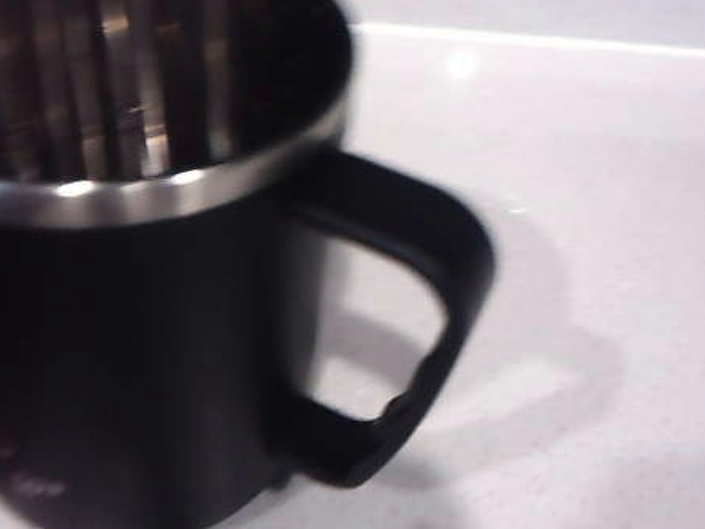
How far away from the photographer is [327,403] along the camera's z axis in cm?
20.1

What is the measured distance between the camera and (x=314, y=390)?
0.667ft

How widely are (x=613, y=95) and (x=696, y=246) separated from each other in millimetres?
100

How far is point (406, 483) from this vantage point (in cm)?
18.6

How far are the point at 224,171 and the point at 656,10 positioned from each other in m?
0.33

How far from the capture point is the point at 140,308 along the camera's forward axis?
107mm

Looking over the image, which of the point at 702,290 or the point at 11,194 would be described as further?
the point at 702,290

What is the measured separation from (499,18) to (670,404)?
0.21 metres

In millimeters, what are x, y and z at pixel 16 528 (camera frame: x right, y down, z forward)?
(-78, 61, 167)

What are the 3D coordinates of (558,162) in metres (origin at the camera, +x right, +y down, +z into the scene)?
(0.084, -0.042, 0.296)

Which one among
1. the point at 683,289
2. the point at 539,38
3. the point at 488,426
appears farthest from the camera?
the point at 539,38

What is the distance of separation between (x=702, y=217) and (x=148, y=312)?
9.48 inches

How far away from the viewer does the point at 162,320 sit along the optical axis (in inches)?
4.35

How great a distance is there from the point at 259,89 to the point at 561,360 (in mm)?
128

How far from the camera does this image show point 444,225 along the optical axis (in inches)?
4.31

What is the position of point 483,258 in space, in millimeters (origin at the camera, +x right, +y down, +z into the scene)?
(20, -1, 109)

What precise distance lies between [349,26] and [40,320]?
0.226ft

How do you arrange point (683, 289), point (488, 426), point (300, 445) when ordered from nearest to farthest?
point (300, 445)
point (488, 426)
point (683, 289)

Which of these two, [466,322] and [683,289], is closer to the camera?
[466,322]

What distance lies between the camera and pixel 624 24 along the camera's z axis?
0.36 meters

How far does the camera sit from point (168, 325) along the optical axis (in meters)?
0.11

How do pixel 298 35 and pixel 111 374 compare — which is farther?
pixel 298 35

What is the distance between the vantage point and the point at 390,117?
30.4 cm
